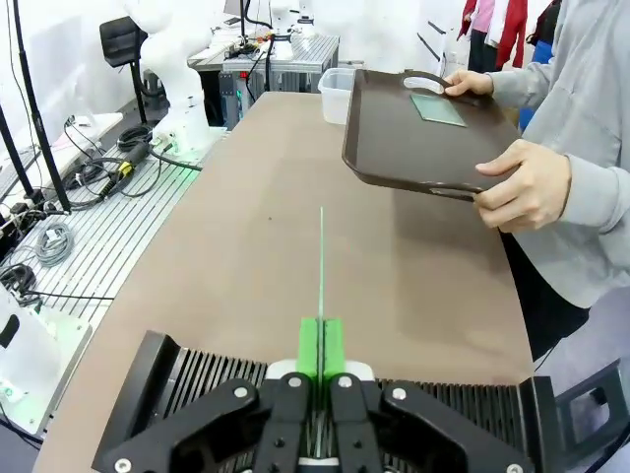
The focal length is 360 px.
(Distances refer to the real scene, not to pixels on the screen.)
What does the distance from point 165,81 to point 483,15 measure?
2.341m

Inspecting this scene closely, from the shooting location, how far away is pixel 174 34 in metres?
0.768

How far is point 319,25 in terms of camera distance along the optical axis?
2897 mm

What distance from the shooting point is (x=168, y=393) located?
344 millimetres

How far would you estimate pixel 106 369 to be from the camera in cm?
37.8

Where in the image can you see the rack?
(198,385)

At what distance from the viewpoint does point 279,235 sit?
565mm

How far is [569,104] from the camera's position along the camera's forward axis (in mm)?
409

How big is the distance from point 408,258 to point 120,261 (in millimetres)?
594

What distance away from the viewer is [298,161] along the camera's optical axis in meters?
0.736

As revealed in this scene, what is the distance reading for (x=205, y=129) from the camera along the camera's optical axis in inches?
40.29

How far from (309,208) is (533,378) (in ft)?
1.459

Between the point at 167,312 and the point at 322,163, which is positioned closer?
the point at 167,312

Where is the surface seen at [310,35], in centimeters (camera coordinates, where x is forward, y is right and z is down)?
(239.2, -3.4, -162.8)

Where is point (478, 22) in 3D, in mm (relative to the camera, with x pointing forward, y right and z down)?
(2024, 1211, -1654)

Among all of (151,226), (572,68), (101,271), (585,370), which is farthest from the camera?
(585,370)

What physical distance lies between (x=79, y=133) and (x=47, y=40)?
0.413 meters

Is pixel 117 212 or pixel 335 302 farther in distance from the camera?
pixel 117 212
